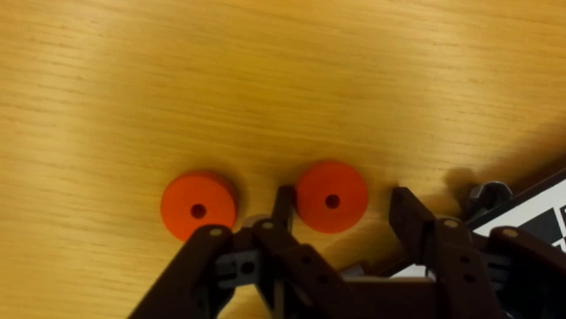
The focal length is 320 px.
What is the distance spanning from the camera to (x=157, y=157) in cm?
15.7

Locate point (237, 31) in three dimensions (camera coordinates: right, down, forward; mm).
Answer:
(-21, -58, 145)

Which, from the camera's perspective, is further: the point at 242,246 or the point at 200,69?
the point at 200,69

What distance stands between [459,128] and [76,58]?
183 millimetres

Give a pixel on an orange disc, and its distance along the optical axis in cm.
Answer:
[331,195], 15.7 cm

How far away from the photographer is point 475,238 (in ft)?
0.394

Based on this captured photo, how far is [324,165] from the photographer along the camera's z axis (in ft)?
0.494

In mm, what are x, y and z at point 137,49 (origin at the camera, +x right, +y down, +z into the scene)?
(-66, -50, 145)

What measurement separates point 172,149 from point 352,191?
0.288 ft

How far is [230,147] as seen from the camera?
0.158 metres

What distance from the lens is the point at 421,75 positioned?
155 mm

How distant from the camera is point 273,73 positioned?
0.151 m

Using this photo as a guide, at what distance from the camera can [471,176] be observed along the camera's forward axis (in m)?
0.169

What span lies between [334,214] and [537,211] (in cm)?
9.6

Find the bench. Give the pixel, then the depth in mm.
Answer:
(247, 97), 152 mm

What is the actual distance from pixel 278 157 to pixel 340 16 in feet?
0.232

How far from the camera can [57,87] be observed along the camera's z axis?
0.146 metres

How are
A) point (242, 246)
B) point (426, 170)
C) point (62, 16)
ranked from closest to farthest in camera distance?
1. point (242, 246)
2. point (62, 16)
3. point (426, 170)

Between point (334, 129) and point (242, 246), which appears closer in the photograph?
point (242, 246)
